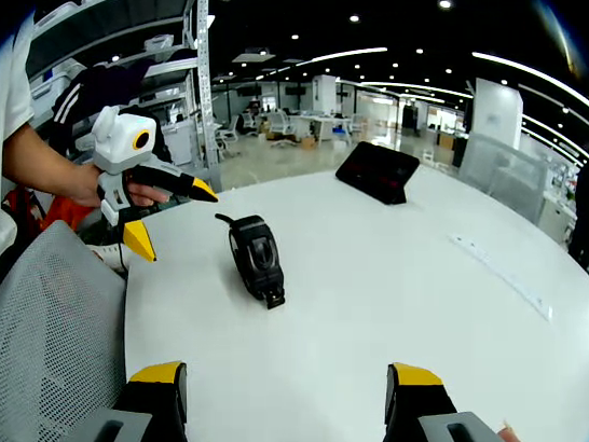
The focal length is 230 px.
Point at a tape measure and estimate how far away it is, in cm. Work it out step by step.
Pixel: (259, 258)
Endpoints: (241, 218), (278, 306)
Apparent size = sqrt((278 - 241)^2 + (306 - 218)^2) = 95 px
Real size ≈ 11.3 cm
Depth = focal length * real size / apparent size = 230 * 11.3 / 95 = 27.4 cm
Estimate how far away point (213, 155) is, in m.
0.936
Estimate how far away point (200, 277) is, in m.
0.313
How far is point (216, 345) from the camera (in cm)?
22.4
